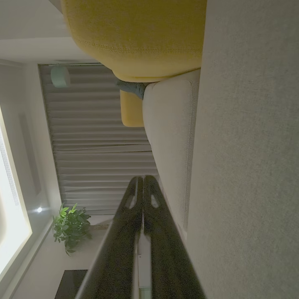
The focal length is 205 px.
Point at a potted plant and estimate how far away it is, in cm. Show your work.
Pixel: (71, 226)
Opposite edges: (54, 239), (86, 213)
Span in pixels = sqrt((86 - 54)**2 + (239 - 213)**2) = 41 px
Real span ~ 73.5 cm
Distance = focal length * real span / span in pixels = 205 * 73.5 / 41 = 367.5 cm
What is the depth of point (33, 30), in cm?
158.0
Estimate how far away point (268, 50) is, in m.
0.171
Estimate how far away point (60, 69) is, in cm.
298.2
